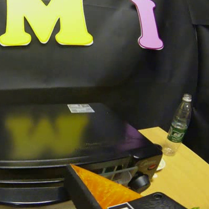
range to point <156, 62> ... 71.4 cm.
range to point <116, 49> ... 60.5 cm.
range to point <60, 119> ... 26.0 cm.
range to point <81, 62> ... 55.1 cm.
